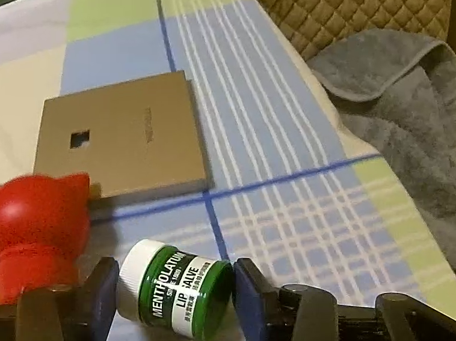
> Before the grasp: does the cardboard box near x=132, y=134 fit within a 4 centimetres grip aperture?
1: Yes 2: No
2
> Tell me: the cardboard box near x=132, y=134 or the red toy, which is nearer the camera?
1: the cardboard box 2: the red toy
2
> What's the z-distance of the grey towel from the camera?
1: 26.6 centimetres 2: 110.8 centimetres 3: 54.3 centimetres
3
